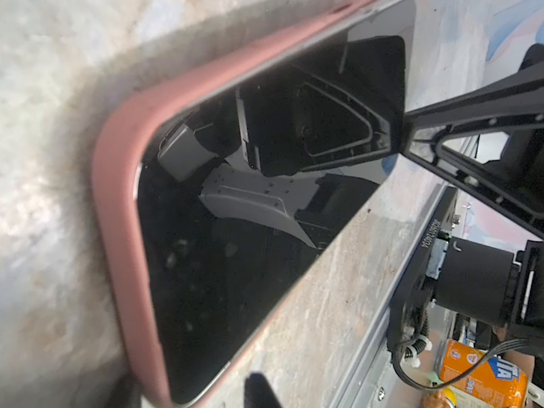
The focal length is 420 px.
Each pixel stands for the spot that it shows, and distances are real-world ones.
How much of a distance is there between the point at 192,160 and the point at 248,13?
0.04m

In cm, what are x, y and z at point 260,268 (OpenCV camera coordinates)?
(-0.4, 1.6, 11.4)

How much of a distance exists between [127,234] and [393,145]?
13.8 centimetres

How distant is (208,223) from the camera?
0.294 ft

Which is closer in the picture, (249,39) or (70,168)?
(70,168)

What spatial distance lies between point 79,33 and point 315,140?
0.08m

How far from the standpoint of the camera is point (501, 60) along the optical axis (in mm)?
609

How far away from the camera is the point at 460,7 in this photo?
34.7cm

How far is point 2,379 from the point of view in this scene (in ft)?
0.22

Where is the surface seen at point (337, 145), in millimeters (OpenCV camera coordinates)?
(20, -18, 139)

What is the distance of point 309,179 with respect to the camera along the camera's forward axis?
12.8 cm

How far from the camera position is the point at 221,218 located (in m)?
0.09

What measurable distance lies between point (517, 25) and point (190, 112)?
0.63 meters

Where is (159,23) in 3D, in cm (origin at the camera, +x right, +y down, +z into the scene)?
(-2.2, -3.4, 7.7)

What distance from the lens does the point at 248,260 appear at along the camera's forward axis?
0.353 ft

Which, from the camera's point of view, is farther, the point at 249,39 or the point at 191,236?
the point at 249,39

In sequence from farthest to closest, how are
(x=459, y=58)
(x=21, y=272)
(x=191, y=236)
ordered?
(x=459, y=58), (x=191, y=236), (x=21, y=272)

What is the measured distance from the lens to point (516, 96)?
0.18 metres

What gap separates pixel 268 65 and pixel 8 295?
6.8 cm

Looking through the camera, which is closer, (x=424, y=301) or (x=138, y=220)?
(x=138, y=220)

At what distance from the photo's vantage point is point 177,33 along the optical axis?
0.08m

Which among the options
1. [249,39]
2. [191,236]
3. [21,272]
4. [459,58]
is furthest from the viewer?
[459,58]

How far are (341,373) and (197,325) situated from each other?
0.20 meters
